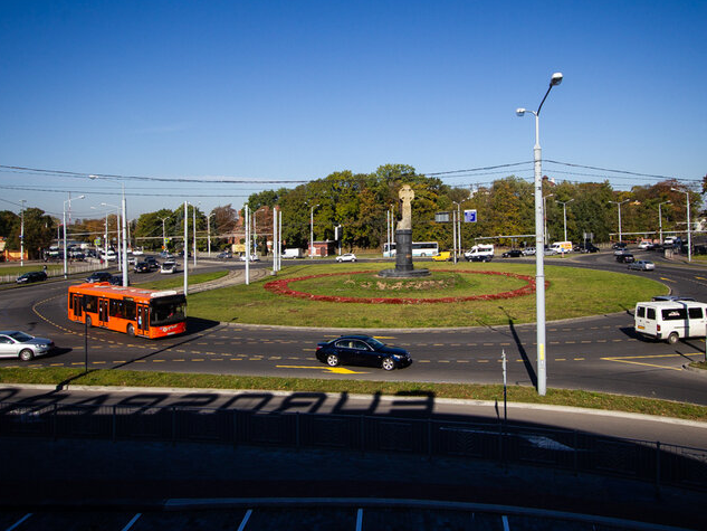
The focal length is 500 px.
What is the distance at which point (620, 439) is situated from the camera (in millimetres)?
11871

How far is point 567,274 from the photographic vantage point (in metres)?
56.7

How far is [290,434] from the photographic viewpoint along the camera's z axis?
13.5m

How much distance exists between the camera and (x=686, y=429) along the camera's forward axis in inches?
530

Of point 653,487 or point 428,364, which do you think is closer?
point 653,487

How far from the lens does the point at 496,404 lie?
15.7m

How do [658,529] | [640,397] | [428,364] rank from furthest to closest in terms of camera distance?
[428,364]
[640,397]
[658,529]

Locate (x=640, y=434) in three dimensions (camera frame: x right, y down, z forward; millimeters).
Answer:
(7827, 4599, 13186)

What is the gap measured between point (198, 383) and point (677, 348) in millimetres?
22248

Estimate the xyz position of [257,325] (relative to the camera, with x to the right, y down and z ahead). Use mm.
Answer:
(-6172, 3927, 32938)

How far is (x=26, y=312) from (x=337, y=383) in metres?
34.6

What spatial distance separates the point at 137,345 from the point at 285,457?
722 inches

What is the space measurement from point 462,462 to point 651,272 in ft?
184

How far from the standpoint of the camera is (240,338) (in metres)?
29.3

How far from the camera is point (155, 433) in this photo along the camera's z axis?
46.0 ft

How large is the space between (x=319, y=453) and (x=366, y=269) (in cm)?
4938

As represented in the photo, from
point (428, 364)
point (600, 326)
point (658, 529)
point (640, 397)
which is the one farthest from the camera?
point (600, 326)

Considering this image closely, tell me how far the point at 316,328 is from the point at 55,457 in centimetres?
1948

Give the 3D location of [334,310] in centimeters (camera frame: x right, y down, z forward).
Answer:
(-137, 338, 3791)

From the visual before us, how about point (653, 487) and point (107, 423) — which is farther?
point (107, 423)

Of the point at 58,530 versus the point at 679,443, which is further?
the point at 679,443

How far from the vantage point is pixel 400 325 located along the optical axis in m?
31.4

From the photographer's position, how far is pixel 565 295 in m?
41.5
